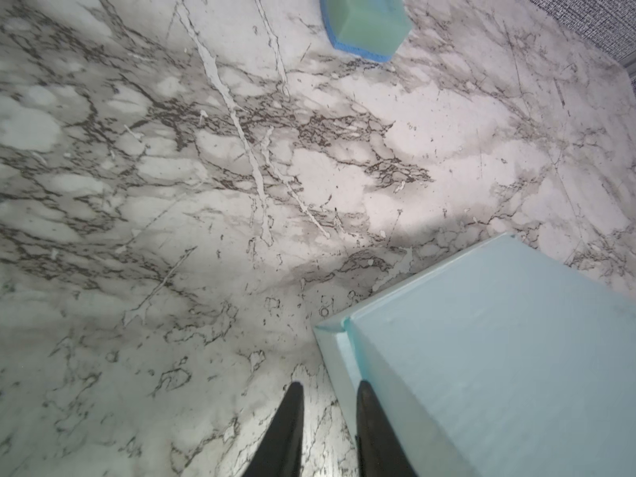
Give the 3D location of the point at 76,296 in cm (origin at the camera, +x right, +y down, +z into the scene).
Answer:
(-10.9, 2.5, 12.5)

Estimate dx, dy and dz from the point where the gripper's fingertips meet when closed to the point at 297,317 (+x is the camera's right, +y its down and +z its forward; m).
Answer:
(-0.015, -0.009, 0.065)

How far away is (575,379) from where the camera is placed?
0.10 metres

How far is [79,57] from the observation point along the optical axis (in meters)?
0.15

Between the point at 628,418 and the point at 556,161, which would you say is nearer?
the point at 628,418

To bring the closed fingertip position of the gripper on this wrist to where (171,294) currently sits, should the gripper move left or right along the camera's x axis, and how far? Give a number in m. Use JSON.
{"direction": "left", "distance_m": 0.077}

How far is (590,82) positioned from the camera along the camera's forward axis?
42.0 cm

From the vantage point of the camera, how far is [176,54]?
17.0 centimetres

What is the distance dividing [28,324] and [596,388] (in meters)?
0.23

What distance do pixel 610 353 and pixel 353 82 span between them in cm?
22.2

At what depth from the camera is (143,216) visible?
14.2 centimetres

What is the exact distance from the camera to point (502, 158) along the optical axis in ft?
0.91

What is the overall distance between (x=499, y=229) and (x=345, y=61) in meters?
0.20

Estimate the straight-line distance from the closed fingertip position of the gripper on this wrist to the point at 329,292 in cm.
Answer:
8.0

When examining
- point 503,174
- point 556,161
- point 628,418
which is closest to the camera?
point 628,418

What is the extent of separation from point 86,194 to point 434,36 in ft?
1.08

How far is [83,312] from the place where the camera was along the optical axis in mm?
124

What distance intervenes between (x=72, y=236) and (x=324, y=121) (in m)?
0.16

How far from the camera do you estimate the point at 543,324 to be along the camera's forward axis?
0.12 m

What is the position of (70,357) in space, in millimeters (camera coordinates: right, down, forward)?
(-107, 48, 119)

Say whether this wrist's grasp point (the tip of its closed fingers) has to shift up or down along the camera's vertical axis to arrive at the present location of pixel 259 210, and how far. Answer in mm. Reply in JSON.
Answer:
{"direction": "up", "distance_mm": 69}

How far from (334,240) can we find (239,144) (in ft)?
0.27

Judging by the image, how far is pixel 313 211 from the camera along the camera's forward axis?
179mm

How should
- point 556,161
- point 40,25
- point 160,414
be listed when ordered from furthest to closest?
point 556,161 > point 40,25 > point 160,414

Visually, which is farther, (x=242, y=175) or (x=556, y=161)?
(x=556, y=161)

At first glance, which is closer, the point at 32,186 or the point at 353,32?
the point at 32,186

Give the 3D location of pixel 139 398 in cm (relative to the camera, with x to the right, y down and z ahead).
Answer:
(-8.1, 6.8, 12.3)
